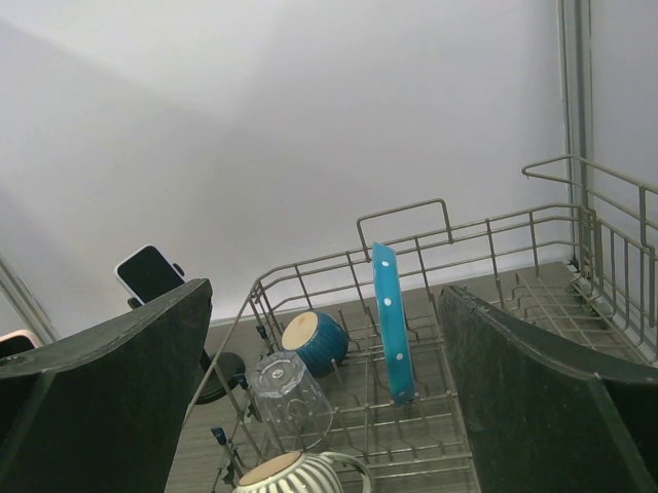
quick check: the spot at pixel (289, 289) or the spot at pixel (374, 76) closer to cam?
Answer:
spot at pixel (374, 76)
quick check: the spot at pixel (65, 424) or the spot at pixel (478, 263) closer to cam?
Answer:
spot at pixel (65, 424)
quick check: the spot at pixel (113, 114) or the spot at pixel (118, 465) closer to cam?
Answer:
spot at pixel (118, 465)
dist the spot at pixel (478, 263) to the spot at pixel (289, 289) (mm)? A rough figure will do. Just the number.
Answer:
381
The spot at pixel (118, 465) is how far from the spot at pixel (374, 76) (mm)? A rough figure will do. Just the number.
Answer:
662
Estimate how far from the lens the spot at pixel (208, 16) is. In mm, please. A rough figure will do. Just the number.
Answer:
640
